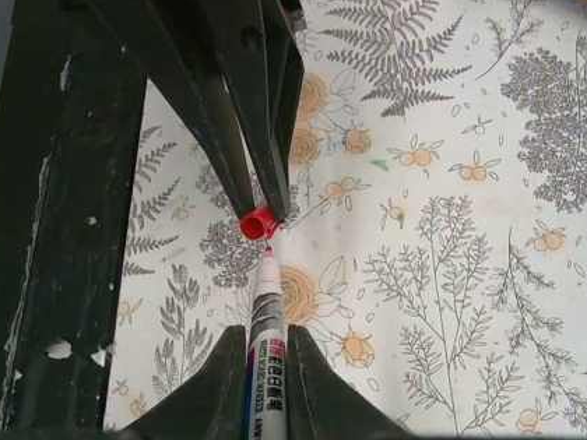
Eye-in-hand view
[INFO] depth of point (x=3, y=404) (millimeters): 330
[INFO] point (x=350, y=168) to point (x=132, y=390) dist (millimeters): 198
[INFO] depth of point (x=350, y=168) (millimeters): 367
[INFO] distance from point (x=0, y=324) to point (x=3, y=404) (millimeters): 54
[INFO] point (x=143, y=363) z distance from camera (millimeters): 330
